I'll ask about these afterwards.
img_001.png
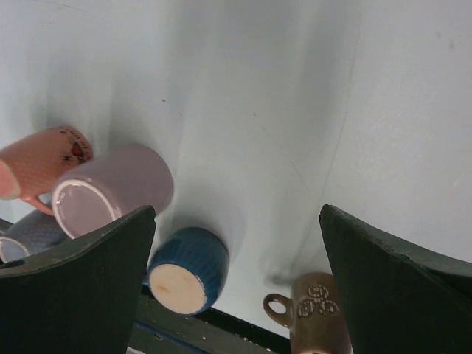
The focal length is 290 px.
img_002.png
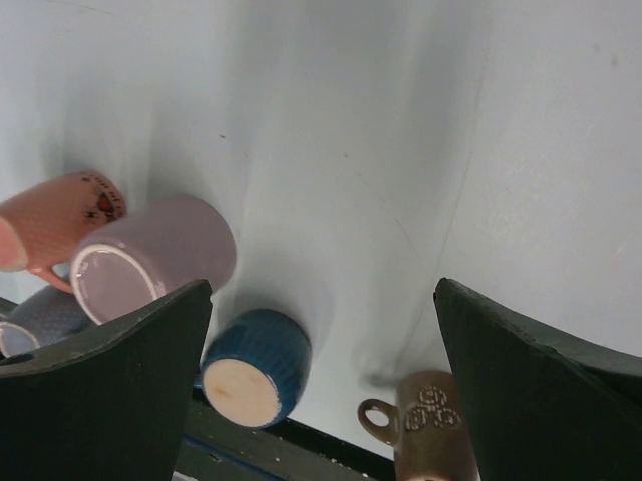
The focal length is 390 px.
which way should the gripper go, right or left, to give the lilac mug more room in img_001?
right
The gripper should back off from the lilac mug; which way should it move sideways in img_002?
right
